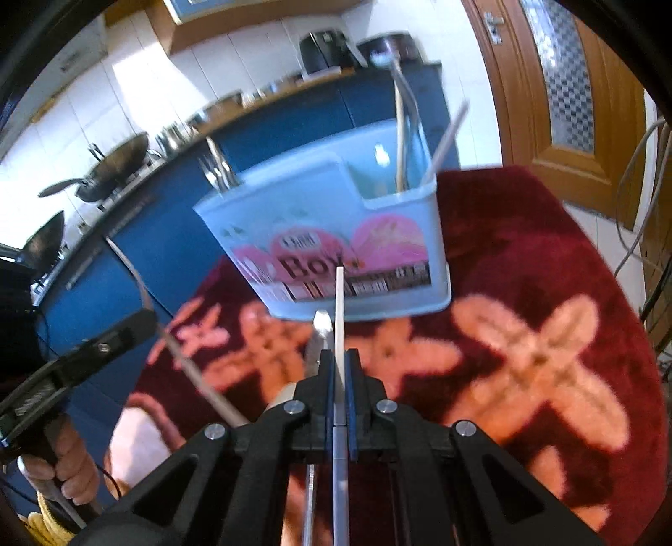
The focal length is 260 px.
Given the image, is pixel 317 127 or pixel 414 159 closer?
pixel 414 159

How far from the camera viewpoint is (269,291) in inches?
9.54

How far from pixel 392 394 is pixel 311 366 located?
0.215 feet

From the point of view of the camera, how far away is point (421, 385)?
0.161 metres

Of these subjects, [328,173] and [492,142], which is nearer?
[328,173]

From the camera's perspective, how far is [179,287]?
2.044ft

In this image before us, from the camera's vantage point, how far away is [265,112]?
0.591 metres

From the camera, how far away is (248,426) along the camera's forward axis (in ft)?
0.229

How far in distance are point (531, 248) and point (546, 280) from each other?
1.84 inches

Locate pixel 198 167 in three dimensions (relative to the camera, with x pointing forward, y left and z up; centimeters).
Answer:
(54.5, 36.0, 32.4)

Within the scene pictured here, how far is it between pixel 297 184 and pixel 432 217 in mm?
89

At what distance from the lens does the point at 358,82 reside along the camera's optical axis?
0.727m

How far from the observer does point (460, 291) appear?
0.210 m

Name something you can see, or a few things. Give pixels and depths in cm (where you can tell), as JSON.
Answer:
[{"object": "knife", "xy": [318, 336], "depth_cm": 21.2}, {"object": "box", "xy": [378, 202], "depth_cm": 14.9}, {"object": "white chopstick", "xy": [339, 303]}]

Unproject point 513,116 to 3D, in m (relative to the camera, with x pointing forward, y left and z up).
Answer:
(0.856, -0.913, 0.904)

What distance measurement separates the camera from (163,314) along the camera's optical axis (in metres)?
0.612

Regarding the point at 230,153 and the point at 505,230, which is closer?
the point at 505,230

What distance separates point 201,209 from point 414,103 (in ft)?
0.606
